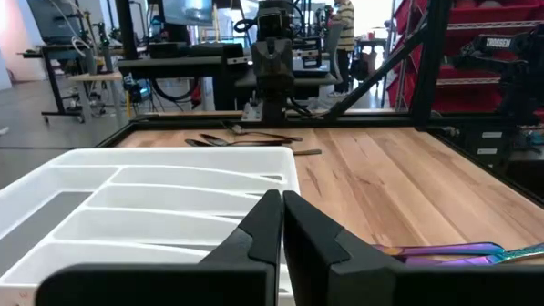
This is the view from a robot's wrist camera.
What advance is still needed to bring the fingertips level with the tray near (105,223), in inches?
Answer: About 7.8 inches.
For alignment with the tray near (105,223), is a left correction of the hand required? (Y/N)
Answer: Y
